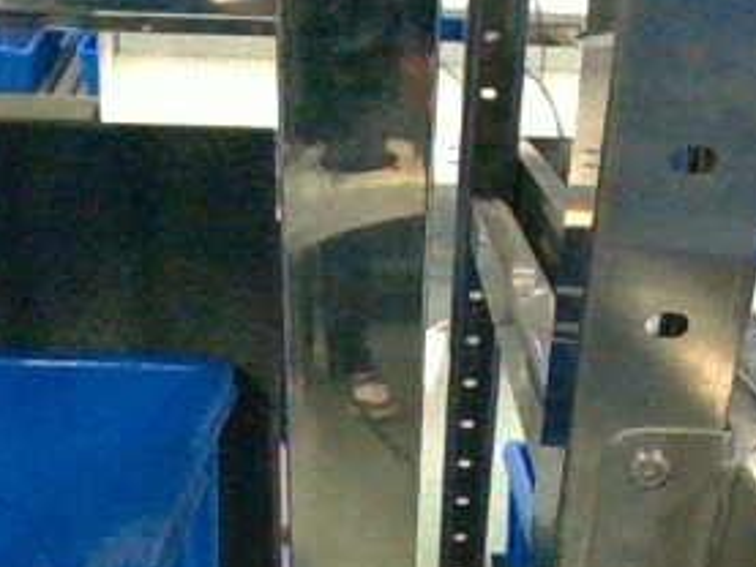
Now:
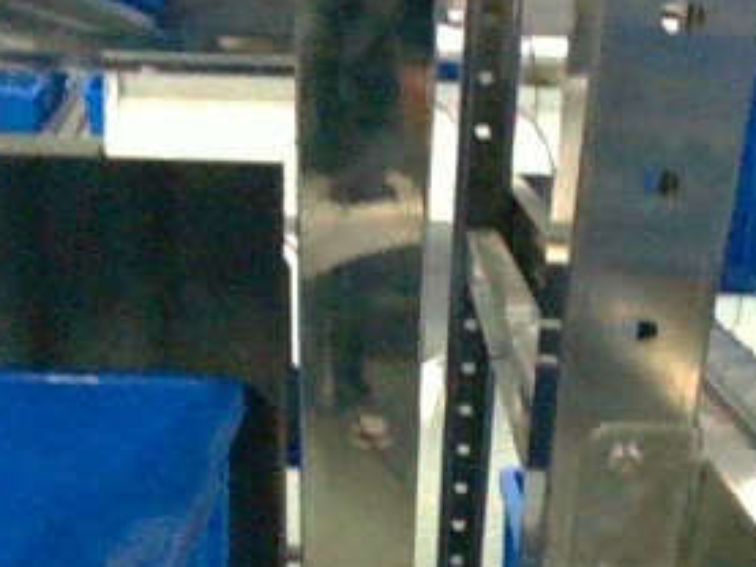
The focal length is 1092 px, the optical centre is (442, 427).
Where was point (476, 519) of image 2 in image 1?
[480, 493]
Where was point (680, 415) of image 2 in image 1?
[712, 418]
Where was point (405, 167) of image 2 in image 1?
[406, 133]
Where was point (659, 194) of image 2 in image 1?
[692, 171]
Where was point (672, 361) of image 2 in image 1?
[704, 357]
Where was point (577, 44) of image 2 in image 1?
[600, 2]
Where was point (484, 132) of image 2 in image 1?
[490, 94]
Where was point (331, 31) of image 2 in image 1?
out of view
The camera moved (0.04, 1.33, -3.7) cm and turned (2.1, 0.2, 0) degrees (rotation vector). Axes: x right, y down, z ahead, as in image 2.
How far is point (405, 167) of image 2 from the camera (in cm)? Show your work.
In image 1: (406, 133)
Lens distortion: small
Without the rotation = (406, 133) rotated by (-2.1, -0.2, 0) degrees = (403, 175)
Parallax in y = 175 − 167 = 8 px, too small to triangulate
Depth ≈ 30.3 cm
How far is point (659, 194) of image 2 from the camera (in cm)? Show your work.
In image 1: (692, 171)
Lens distortion: small
Without the rotation = (692, 171) rotated by (-2.1, -0.2, 0) degrees = (686, 213)
Parallax in x = 686 − 659 = 27 px
Pixels from centre = 686 − 442 = 244 px
Depth = (focal length × move right − pixels from centre × move ahead) / parallax = (1092 × 0.04 − 244 × (-3.7)) / 27 = (43.68 − (-902.8)) / 27 = 946.48 / 27 = 35.1 cm
